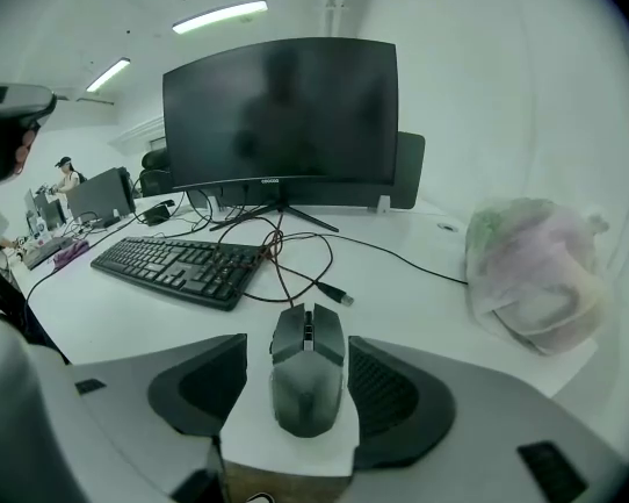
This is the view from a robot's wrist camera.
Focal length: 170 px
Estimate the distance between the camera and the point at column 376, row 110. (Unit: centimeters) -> 33.9 centimetres
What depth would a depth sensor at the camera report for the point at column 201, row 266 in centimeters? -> 24.4 centimetres
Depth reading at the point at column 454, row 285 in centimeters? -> 25.8 centimetres
